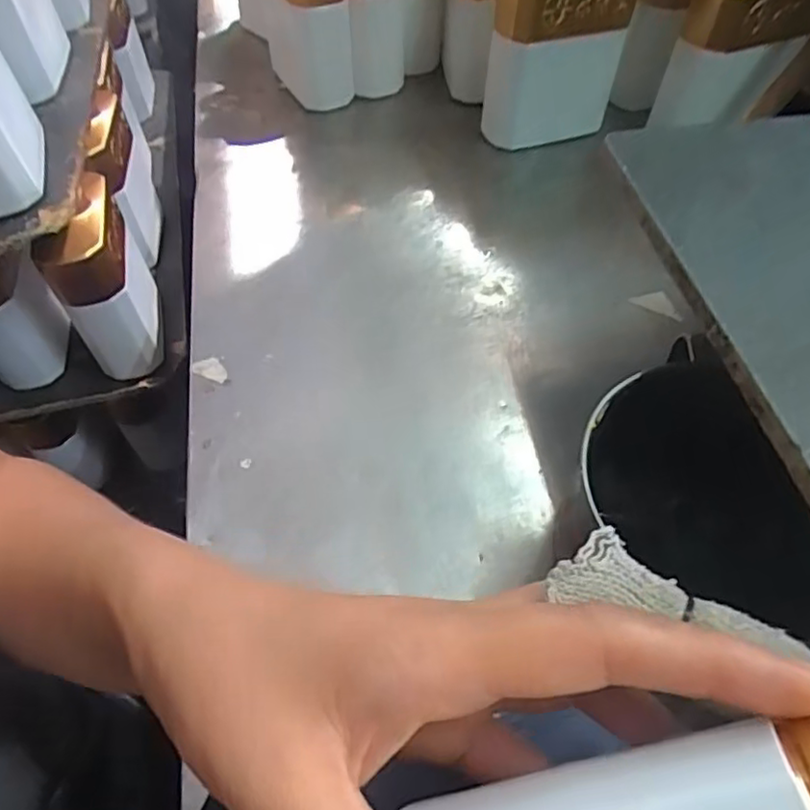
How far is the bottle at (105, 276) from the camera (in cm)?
53.2
